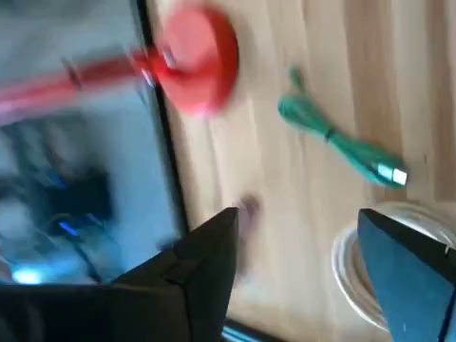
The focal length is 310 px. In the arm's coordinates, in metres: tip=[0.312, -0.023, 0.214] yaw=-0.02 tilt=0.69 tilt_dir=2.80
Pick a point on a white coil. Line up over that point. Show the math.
White coil: at (351, 271)
Where the gripper would land: (431, 167)
Gap right in the image: about -0.077 m
Gap up in the image: about -0.128 m
Image right, in the arm's axes = (cos(yaw), sin(yaw)) = (cos(-0.02), sin(-0.02)) = (1.000, -0.020)
Image up, in the arm's axes = (-sin(yaw), cos(yaw)) = (0.020, 1.000)
Move = gap right * image right + gap up * image up = -0.077 * (1.000, -0.020) + (-0.128) * (0.020, 1.000) = (-0.080, -0.126) m
Target = tip + move = (0.312, -0.023) + (-0.080, -0.126) = (0.232, -0.149) m
Distance to move = sqrt((-0.080)^2 + (-0.126)^2) = 0.149 m
Lined up before the move (within 0.02 m)? 0.149 >= 0.02, so no
